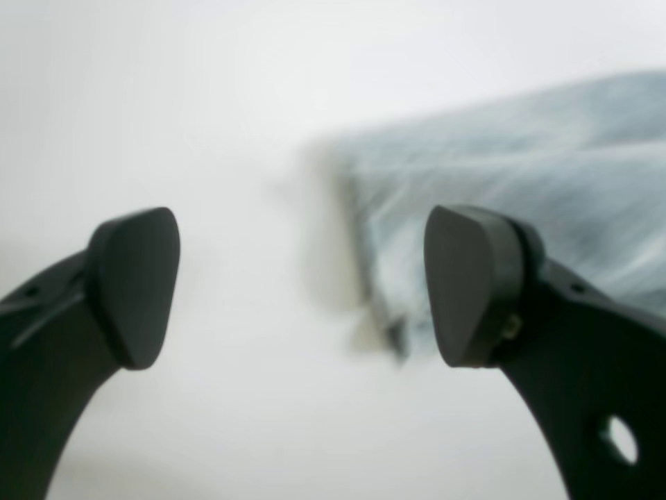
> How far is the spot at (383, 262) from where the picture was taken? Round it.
~0.19 metres
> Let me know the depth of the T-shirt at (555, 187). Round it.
~0.19 metres
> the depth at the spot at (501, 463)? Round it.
~0.20 metres
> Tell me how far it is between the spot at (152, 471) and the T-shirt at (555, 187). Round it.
~0.26 metres
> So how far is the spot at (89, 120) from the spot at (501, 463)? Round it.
~0.29 metres
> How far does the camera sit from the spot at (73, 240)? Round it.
~0.20 metres
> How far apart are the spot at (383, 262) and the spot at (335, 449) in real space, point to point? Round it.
~0.10 metres
